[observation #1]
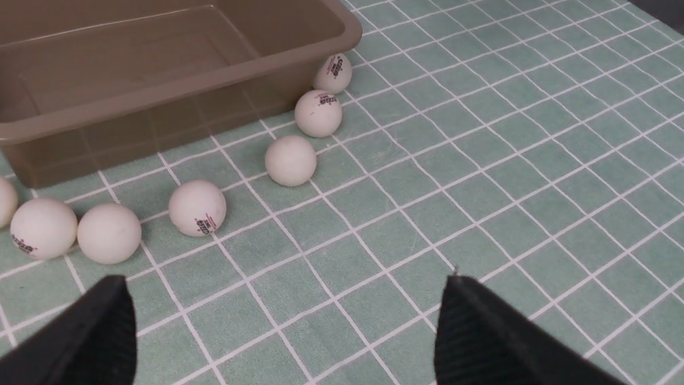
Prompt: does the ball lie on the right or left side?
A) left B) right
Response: A)

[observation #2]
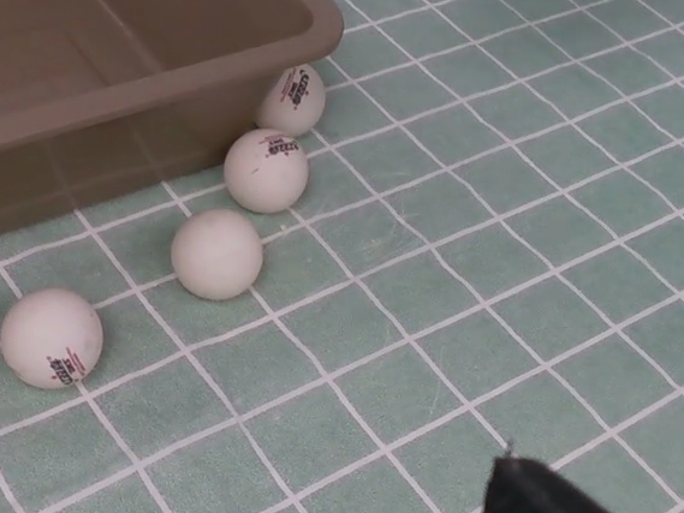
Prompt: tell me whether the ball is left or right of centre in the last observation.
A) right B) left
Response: B)

